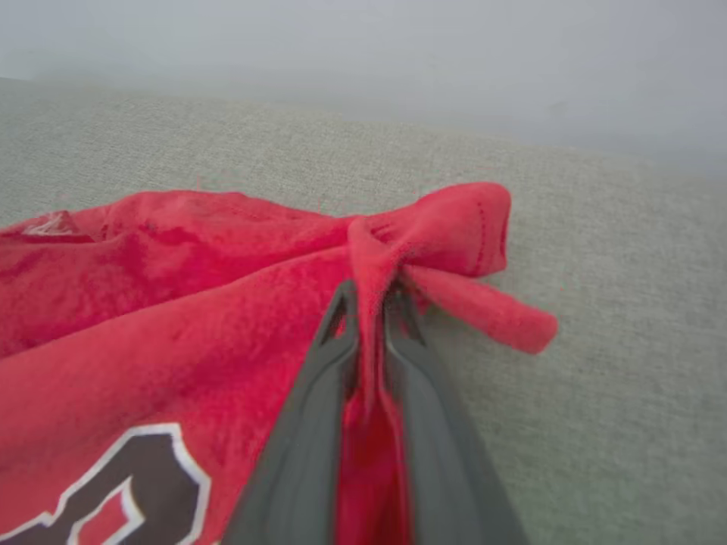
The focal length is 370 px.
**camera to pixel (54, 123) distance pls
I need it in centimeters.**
~24.4 centimeters

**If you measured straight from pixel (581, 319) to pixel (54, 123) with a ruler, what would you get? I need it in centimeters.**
~33.7 centimeters

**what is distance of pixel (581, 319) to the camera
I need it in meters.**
~0.146 meters

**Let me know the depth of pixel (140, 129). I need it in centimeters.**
~23.5 centimeters

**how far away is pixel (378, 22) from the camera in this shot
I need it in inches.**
~12.8 inches

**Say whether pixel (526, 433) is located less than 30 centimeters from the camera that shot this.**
Yes

